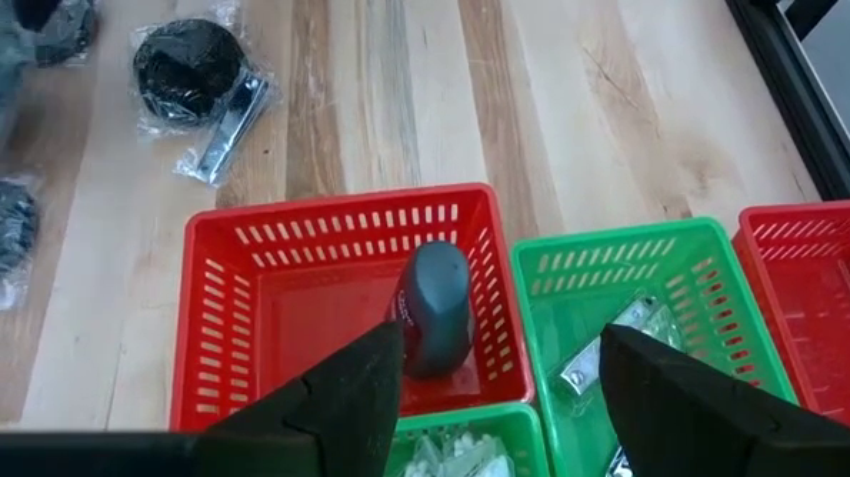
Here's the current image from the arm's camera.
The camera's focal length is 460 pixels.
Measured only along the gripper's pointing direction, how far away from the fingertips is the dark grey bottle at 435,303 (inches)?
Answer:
About 2 inches along the axis.
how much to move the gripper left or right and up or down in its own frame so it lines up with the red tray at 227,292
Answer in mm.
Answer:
To line the gripper up with the red tray at 227,292 in its own frame, it should move 131 millimetres to the left and 45 millimetres down.
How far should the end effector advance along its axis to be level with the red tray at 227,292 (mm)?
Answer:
Something like 123 millimetres.
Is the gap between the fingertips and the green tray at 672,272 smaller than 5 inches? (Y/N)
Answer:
N
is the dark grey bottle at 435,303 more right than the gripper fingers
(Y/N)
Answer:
N
